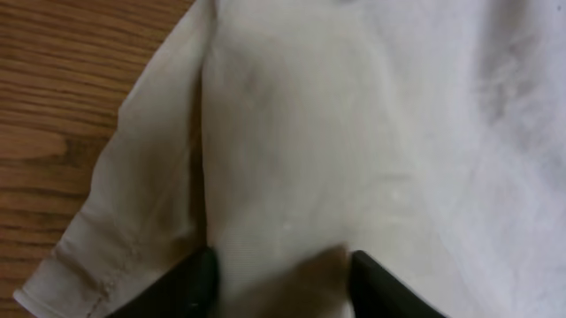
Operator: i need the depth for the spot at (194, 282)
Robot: around 75 millimeters
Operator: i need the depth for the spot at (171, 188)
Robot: around 128 millimeters
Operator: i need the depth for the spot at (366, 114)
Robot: around 138 millimeters
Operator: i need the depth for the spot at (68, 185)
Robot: around 126 millimeters
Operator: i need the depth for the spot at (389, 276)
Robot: around 72 millimeters
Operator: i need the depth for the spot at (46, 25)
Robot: around 126 millimeters
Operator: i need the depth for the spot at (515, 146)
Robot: around 157 millimeters
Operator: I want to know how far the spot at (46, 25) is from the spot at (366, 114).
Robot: around 150 millimeters
